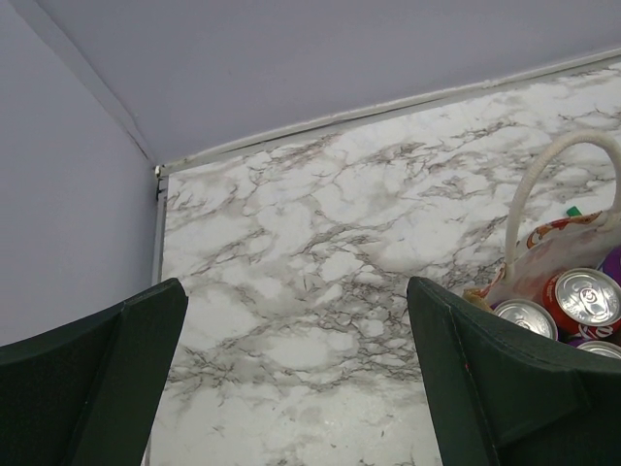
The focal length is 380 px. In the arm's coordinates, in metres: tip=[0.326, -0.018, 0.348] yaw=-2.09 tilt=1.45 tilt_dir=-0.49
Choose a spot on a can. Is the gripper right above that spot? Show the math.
Can: at (580, 296)
Going straight down, the gripper lands at: (362, 412)
Offset right in the image ≈ 0.207 m
Offset up in the image ≈ 0.070 m
Image right, in the arm's axes = (cos(yaw), sin(yaw)) = (cos(-2.09), sin(-2.09)) = (-0.496, -0.868)
Image up, in the arm's axes = (-sin(yaw), cos(yaw)) = (0.868, -0.496)
Move = offset right × image right + offset up × image up = 0.207 × (-0.496, -0.868) + 0.070 × (0.868, -0.496) = (-0.042, -0.214) m
Goal = tip + move = (0.326, -0.018) + (-0.042, -0.214) = (0.284, -0.232) m
Distance to move = √((-0.042)² + (-0.214)²) = 0.218 m
Lined up (within 0.02 m)? 0.218 ≥ 0.02, so no
